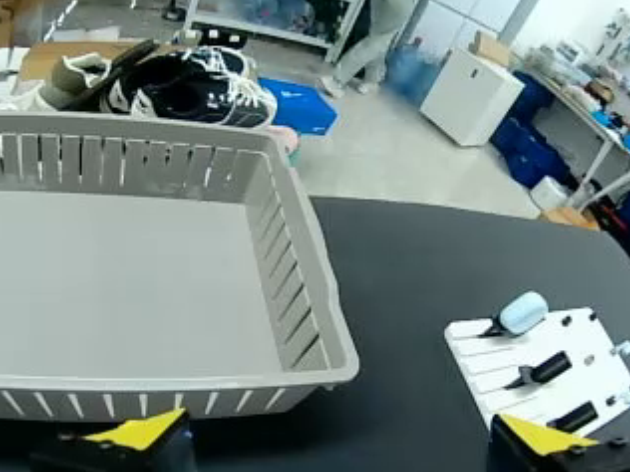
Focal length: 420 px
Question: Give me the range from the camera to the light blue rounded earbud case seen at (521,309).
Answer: 36.5 centimetres

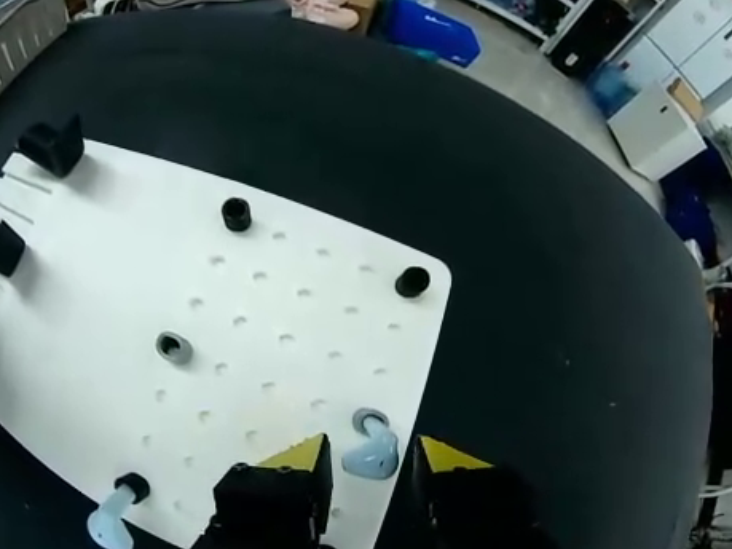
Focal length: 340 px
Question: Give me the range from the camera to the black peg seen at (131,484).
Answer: 8.4 centimetres

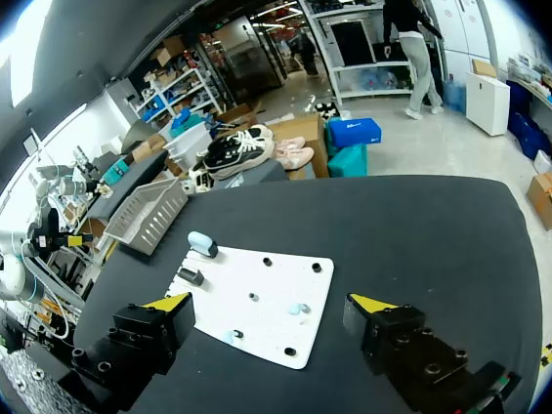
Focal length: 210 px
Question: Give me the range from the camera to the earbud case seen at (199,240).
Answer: 34.4 centimetres

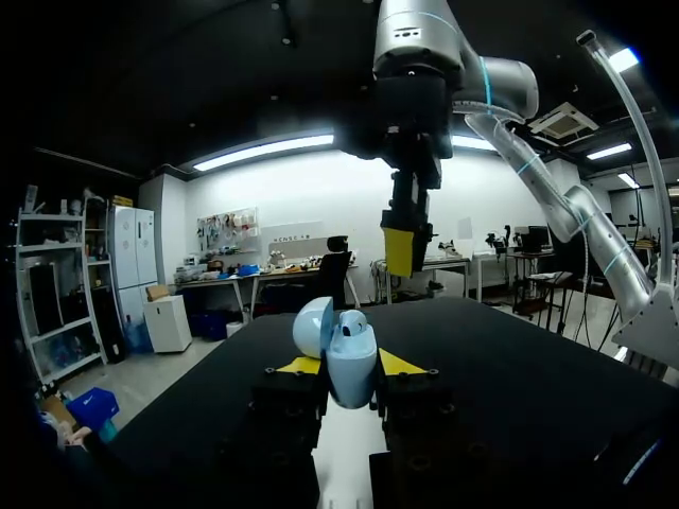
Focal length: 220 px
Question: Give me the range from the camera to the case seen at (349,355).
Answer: 8.8 centimetres

